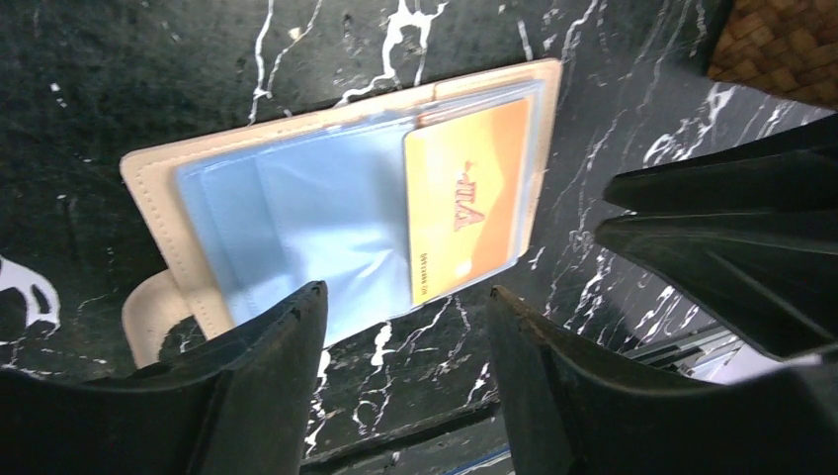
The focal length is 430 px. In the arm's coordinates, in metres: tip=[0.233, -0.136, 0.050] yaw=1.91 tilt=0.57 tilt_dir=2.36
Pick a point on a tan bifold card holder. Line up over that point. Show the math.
Tan bifold card holder: pixel (417, 233)
Where the gripper would land: (368, 247)
Gap right in the picture ≈ 0.022 m
Gap up in the picture ≈ 0.001 m
Picture right, in the arm's axes = (cos(yaw), sin(yaw)) = (cos(1.91), sin(1.91)) = (-0.333, 0.943)
Picture up, in the arm's axes = (-sin(yaw), cos(yaw)) = (-0.943, -0.333)
Move = gap right × picture right + gap up × picture up = 0.022 × (-0.333, 0.943) + 0.001 × (-0.943, -0.333) = (-0.008, 0.020) m
Goal = tip + move = (0.233, -0.136) + (-0.008, 0.020) = (0.225, -0.116) m
Distance to move = √((-0.008)² + 0.020²) = 0.022 m
Lined up to begin with (within 0.02 m)? 0.022 ≥ 0.02, so no
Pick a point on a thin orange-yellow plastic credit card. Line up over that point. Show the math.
Thin orange-yellow plastic credit card: pixel (463, 152)
Where the gripper would land: (368, 247)
Gap right in the picture ≈ 0.041 m
Gap up in the picture ≈ 0.032 m
Picture right, in the arm's axes = (cos(yaw), sin(yaw)) = (cos(1.91), sin(1.91)) = (-0.333, 0.943)
Picture up, in the arm's axes = (-sin(yaw), cos(yaw)) = (-0.943, -0.333)
Move = gap right × picture right + gap up × picture up = 0.041 × (-0.333, 0.943) + 0.032 × (-0.943, -0.333) = (-0.044, 0.028) m
Goal = tip + move = (0.233, -0.136) + (-0.044, 0.028) = (0.189, -0.108) m
Distance to move = √((-0.044)² + 0.028²) = 0.052 m
Lined up to begin with (within 0.02 m)? 0.052 ≥ 0.02, so no
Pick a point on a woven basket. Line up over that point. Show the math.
Woven basket: pixel (775, 54)
Where the gripper would land: (368, 247)
Gap right in the picture ≈ 0.207 m
Gap up in the picture ≈ 0.054 m
Picture right, in the arm's axes = (cos(yaw), sin(yaw)) = (cos(1.91), sin(1.91)) = (-0.333, 0.943)
Picture up, in the arm's axes = (-sin(yaw), cos(yaw)) = (-0.943, -0.333)
Move = gap right × picture right + gap up × picture up = 0.207 × (-0.333, 0.943) + 0.054 × (-0.943, -0.333) = (-0.120, 0.177) m
Goal = tip + move = (0.233, -0.136) + (-0.120, 0.177) = (0.113, 0.041) m
Distance to move = √((-0.120)² + 0.177²) = 0.214 m
Lined up to begin with (within 0.02 m)? 0.214 ≥ 0.02, so no
